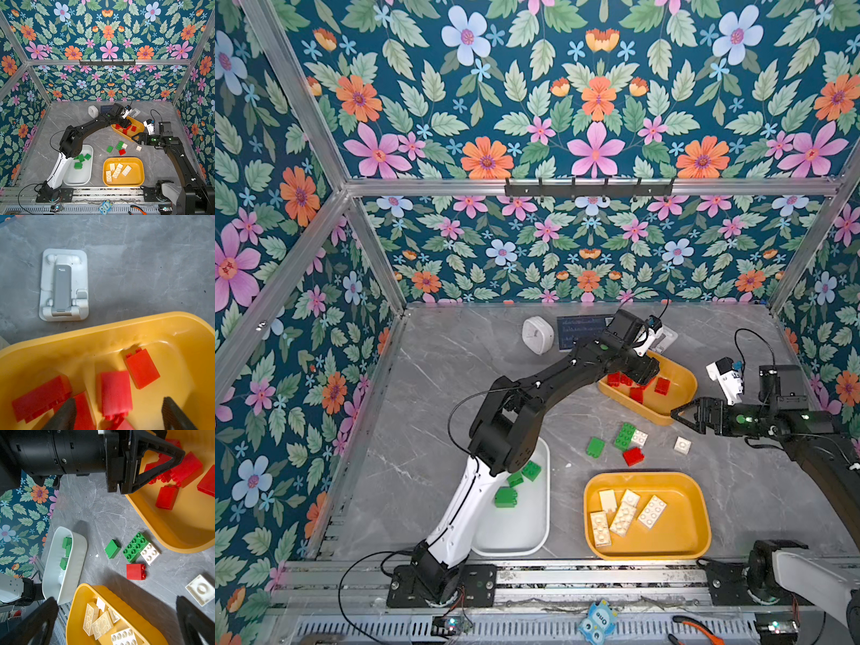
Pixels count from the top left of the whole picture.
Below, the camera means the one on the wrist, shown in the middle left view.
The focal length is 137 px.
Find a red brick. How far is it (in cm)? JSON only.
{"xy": [115, 392], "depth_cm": 15.1}
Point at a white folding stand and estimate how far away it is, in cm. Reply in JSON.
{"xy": [63, 285], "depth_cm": 18.5}
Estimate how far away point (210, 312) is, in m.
0.241
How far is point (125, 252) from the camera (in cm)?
25.2
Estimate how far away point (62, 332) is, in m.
0.189
